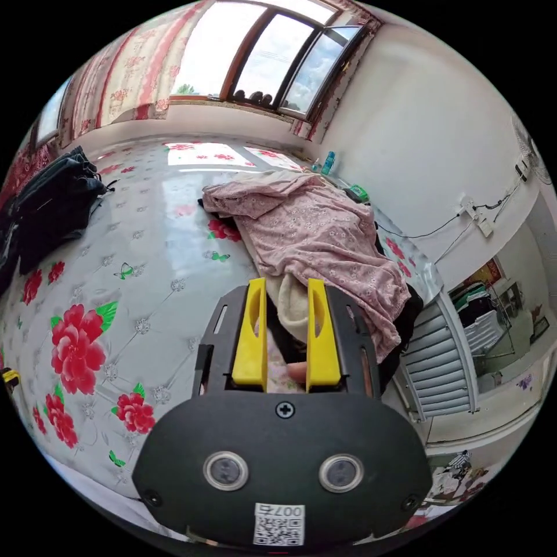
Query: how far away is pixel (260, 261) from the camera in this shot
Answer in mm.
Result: 410 millimeters
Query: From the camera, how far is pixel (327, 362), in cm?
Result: 6.3 centimeters
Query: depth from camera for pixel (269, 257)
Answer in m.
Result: 0.396 meters
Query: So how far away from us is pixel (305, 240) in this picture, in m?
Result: 0.382 meters
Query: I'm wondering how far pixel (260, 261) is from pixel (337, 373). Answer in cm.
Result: 36.9 centimeters
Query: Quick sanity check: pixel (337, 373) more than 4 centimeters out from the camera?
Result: Yes
